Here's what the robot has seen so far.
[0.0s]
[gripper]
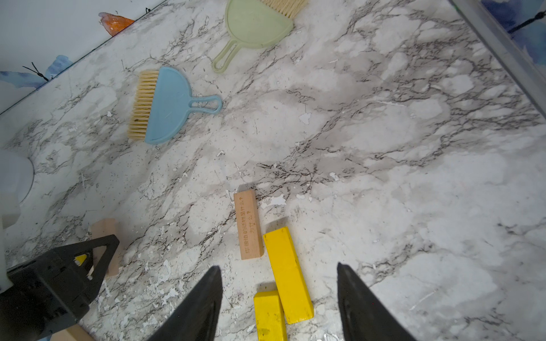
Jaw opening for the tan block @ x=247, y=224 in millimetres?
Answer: About 29 mm.
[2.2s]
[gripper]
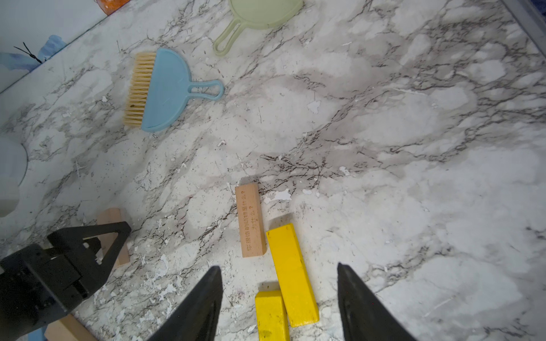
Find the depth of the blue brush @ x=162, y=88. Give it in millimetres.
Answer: About 281 mm.
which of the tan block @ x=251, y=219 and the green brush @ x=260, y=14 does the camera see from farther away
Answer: The green brush.
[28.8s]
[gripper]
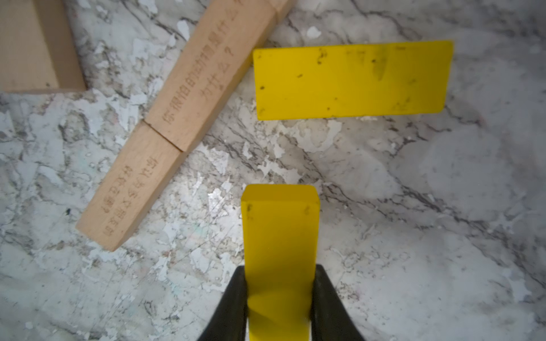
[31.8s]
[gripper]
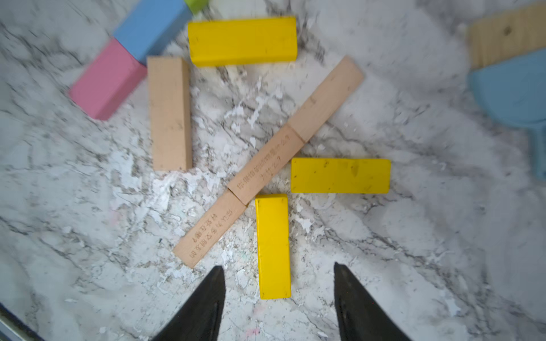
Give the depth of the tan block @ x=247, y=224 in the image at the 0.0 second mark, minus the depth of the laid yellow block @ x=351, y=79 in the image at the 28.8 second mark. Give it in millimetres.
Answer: 142 mm.
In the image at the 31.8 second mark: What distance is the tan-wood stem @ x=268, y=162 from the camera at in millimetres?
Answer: About 174 mm.
